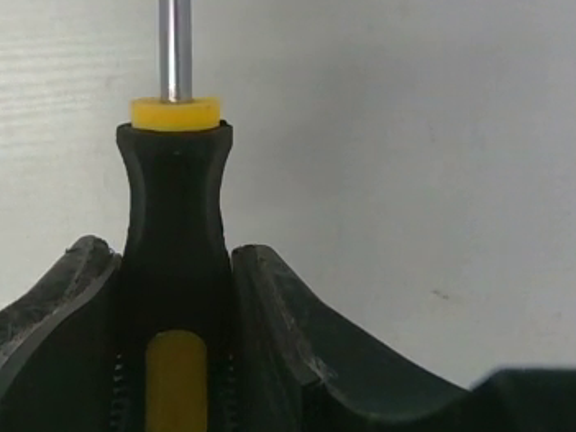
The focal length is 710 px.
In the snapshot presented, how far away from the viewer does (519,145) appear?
0.899 ft

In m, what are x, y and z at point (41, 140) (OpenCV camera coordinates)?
(-0.088, -0.027, 0.243)

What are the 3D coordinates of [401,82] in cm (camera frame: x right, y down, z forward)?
(4.0, -4.8, 26.1)

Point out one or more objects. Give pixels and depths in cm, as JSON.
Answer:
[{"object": "screwdriver", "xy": [171, 196], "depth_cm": 12.5}]

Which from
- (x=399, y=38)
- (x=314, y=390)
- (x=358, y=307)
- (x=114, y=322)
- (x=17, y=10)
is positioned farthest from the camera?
(x=358, y=307)

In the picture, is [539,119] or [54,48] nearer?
[54,48]

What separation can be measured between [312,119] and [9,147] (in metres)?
0.11

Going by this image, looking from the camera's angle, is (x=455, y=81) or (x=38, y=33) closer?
(x=38, y=33)

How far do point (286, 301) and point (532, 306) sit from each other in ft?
0.69

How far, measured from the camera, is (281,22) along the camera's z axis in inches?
9.78

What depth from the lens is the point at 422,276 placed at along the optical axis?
28.0 centimetres

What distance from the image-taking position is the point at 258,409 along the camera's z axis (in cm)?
9.7

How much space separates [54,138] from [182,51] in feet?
0.42

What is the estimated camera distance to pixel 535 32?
0.870 feet

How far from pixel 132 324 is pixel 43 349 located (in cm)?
4.5

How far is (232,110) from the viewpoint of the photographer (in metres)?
0.25

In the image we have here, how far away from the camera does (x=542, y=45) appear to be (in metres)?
0.27

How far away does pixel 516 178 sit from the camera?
0.28m
